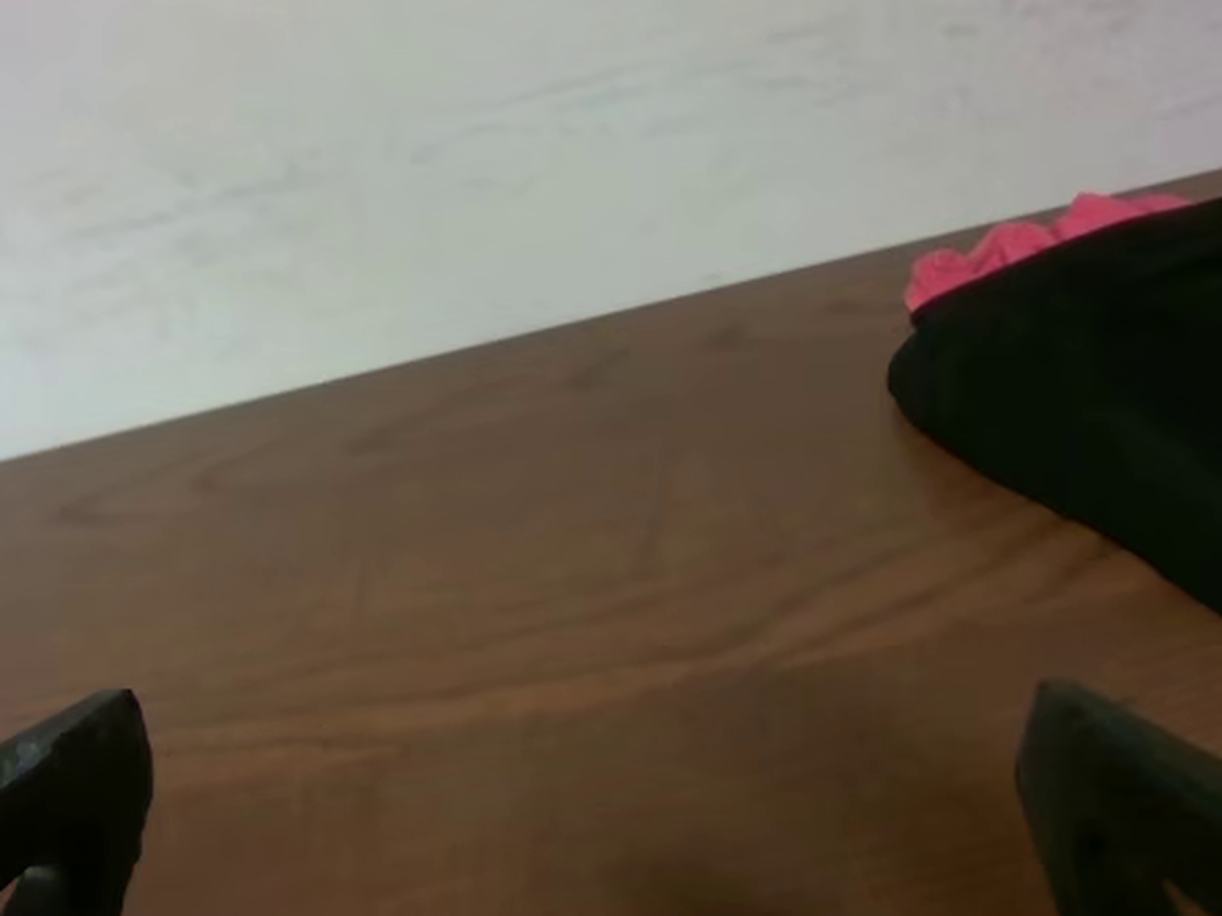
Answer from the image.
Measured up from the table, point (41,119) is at 20.6 centimetres.
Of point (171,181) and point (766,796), point (171,181) is higher.
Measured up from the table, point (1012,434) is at 1.5 centimetres.
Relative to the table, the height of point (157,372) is 3.7 centimetres.
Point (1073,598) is 0.0 centimetres above the table.
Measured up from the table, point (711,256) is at 2.5 centimetres.
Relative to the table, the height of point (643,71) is 15.0 centimetres.
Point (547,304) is 1.9 centimetres above the table.
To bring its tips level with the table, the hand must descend 16.9 centimetres.
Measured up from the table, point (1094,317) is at 2.8 centimetres.
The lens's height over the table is 24.6 centimetres.
